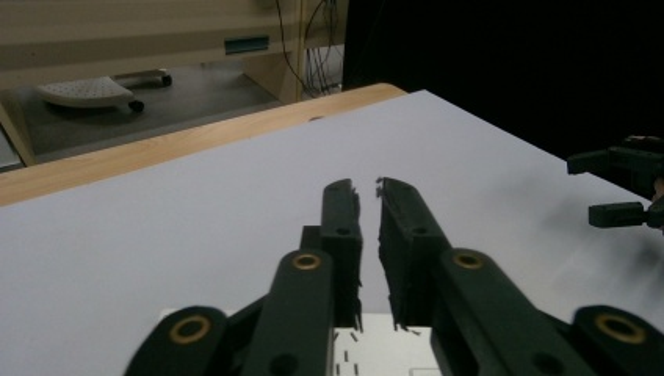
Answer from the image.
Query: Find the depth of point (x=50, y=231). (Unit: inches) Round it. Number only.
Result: 13
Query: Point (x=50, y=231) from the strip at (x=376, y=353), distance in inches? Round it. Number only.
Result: 13
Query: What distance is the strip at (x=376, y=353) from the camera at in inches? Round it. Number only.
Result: 10
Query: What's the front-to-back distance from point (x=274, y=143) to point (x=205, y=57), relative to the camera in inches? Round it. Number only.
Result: 35
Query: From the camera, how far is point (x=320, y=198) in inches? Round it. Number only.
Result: 16
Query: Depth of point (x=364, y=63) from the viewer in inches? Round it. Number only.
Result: 59
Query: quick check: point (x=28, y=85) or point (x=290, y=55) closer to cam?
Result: point (x=28, y=85)
